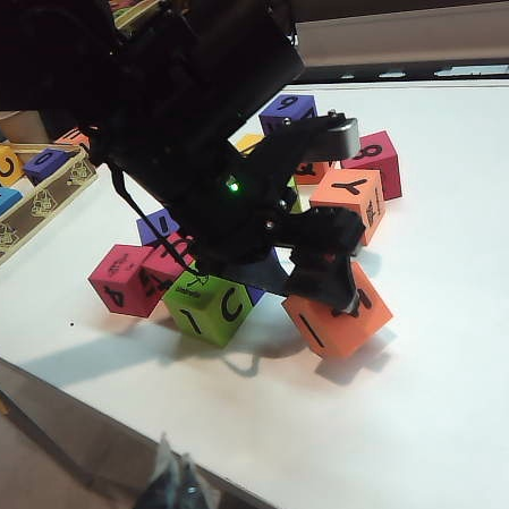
Ignoring sideways offset, the lime-green cube near (x=210, y=306) is ahead of the fingertips along the gripper's pointing direction by 28.1 centimetres.
